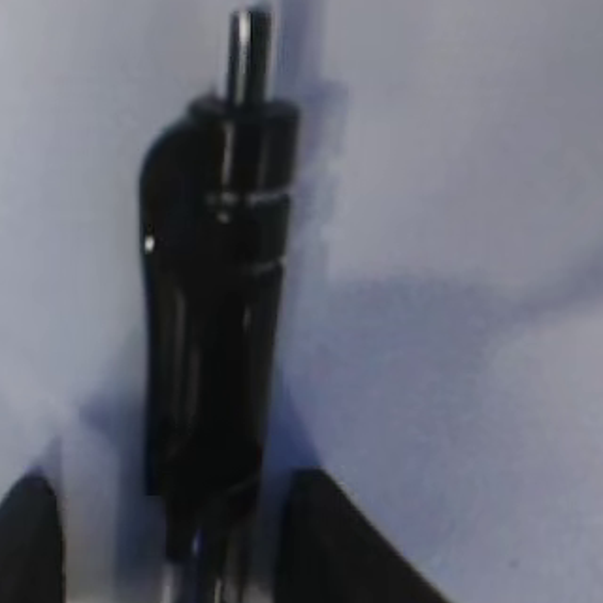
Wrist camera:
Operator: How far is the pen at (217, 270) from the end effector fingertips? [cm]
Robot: 4
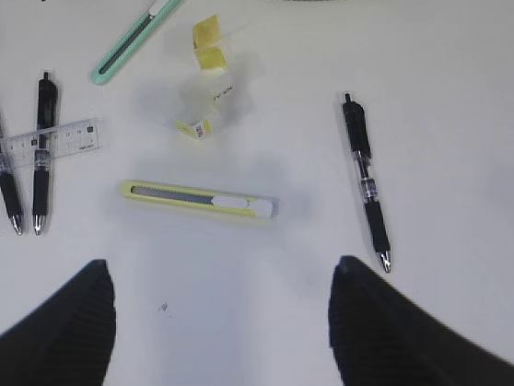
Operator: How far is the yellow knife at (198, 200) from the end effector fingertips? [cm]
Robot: 25
